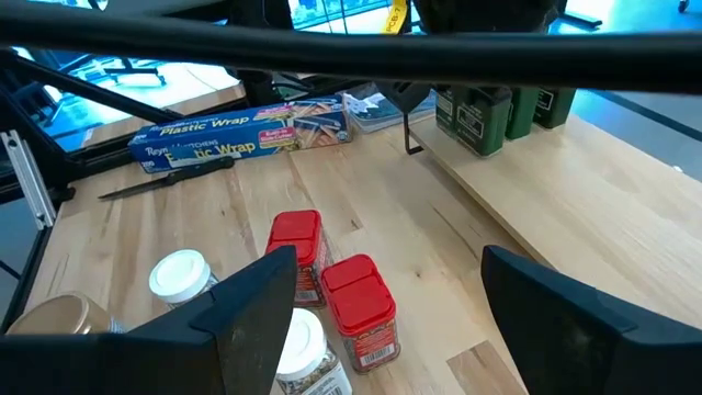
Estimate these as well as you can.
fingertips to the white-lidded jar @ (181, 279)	left 0.150 metres, then down 0.101 metres, then forward 0.143 metres
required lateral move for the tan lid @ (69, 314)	left
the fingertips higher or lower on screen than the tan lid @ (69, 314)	higher
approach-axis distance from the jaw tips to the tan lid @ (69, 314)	0.120 metres
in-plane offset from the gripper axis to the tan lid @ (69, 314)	left 0.227 metres, then down 0.117 metres
